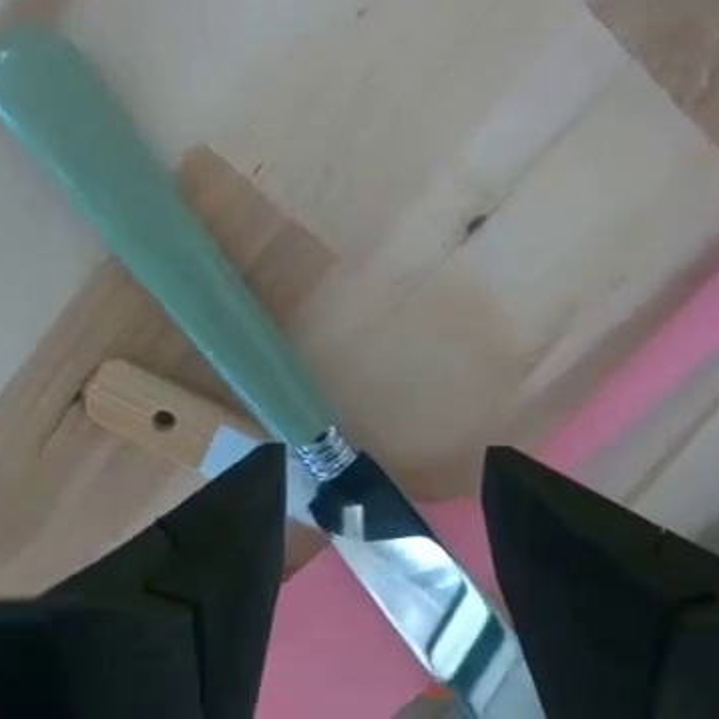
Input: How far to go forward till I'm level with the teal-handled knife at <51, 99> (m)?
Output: Approximately 0.036 m
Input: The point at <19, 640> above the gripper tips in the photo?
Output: No
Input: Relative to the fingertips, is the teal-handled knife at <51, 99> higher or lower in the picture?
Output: Higher
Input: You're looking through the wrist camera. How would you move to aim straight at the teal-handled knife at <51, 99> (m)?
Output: Left: 0.063 m / up: 0.060 m
